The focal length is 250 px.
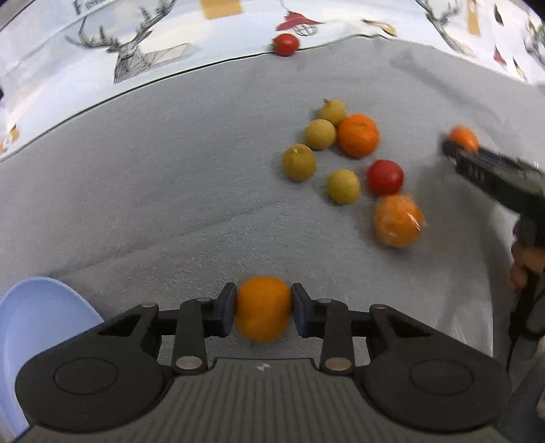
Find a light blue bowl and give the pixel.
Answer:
(37, 327)

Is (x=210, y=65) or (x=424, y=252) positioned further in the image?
(x=210, y=65)

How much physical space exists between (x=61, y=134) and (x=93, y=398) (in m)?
0.314

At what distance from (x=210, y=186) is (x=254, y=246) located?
59 millimetres

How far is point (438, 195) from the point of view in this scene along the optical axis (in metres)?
0.188

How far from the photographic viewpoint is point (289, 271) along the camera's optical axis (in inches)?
6.65

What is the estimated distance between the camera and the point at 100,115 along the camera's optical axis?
0.226 meters

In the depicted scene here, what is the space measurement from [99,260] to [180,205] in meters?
0.082

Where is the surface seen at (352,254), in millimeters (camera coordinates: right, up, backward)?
(62, -19, -173)

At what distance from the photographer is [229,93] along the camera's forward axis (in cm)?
22.9

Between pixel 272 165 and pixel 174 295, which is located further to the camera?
pixel 272 165

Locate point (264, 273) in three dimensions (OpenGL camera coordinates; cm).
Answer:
(-0.1, -3.0, -16.8)

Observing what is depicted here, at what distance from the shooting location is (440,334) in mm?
64

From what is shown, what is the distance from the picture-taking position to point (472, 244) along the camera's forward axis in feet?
0.557

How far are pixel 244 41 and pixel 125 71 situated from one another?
0.163 m

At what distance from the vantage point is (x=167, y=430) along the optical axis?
3.5cm

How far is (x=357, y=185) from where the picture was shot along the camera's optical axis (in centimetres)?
17.5

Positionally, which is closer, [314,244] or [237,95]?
[314,244]

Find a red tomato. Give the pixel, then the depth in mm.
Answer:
(385,177), 176 mm
